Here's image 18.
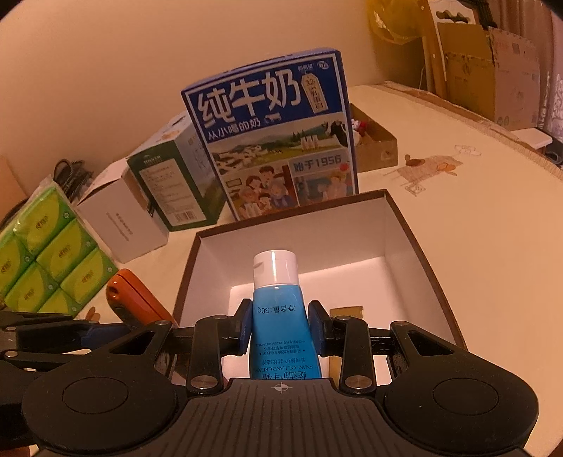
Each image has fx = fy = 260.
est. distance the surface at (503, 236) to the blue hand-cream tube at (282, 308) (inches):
17.0
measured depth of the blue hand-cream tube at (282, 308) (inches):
5.1
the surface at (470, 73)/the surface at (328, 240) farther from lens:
surface at (470, 73)
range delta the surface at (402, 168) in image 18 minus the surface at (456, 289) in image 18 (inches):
8.9
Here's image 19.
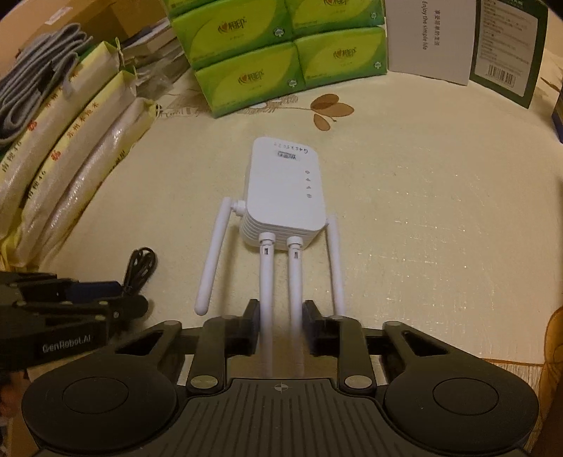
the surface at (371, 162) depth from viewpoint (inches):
9.2
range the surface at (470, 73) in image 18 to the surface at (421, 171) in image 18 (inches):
23.5
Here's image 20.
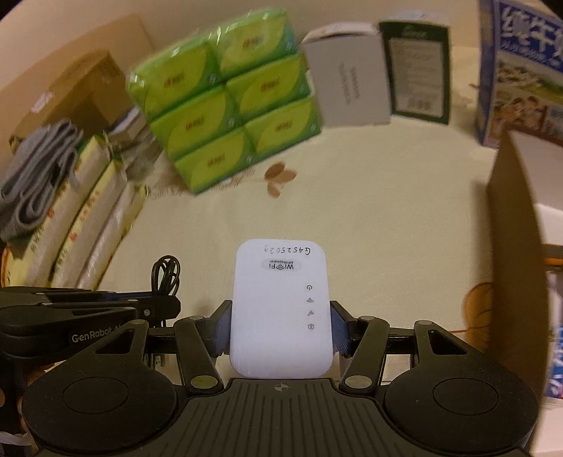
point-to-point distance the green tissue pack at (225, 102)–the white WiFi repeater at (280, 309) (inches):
14.0
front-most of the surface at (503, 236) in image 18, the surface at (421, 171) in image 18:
surface at (503, 236) in image 18
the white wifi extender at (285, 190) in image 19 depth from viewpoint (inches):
7.2
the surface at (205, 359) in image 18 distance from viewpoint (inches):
2.7
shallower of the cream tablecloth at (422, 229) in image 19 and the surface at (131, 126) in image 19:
cream tablecloth at (422, 229) in image 19
